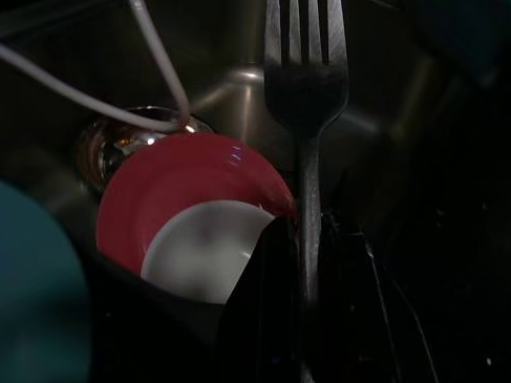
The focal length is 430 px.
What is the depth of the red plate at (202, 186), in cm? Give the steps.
Real size: about 18.8 cm
Endpoints: (97, 226), (268, 162)
Size in the image = sqrt((268 - 97)^2 + (226 - 162)^2) = 183 px
Depth = focal length * real size / size in the image = 430 * 18.8 / 183 = 44.2 cm
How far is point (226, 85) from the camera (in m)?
0.65
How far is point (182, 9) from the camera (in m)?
0.54
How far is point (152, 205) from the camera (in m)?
0.43
